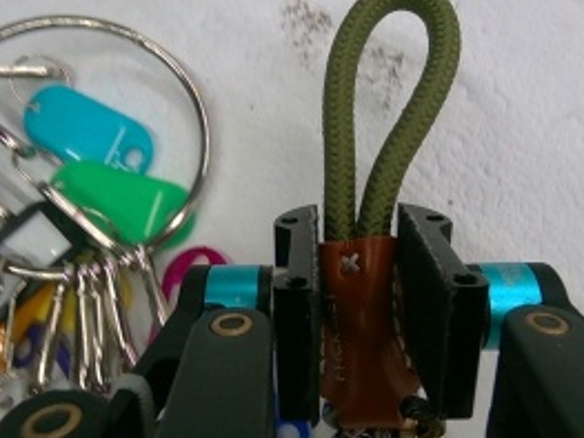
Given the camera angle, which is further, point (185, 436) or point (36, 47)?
point (36, 47)

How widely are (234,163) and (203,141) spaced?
0.039 ft

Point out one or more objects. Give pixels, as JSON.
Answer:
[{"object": "large metal key ring", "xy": [196, 118]}]

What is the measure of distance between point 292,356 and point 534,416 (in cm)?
3.7

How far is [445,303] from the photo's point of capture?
2.99 inches

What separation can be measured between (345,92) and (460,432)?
0.303ft

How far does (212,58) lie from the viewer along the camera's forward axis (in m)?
0.168

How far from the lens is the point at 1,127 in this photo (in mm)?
153

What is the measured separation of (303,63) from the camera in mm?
163

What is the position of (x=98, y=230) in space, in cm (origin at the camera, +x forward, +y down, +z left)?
(14.2, 0.3, 5.6)

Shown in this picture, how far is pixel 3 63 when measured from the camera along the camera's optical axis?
0.583 ft

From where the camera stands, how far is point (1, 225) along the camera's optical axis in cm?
14.5

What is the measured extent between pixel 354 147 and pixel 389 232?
0.021 metres

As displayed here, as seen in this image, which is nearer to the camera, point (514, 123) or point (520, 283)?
point (520, 283)

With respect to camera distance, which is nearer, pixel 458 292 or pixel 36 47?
pixel 458 292

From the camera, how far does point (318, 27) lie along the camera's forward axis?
16.6cm

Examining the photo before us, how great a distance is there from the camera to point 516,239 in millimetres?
139

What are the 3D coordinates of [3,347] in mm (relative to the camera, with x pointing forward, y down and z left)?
(136, 36, 80)
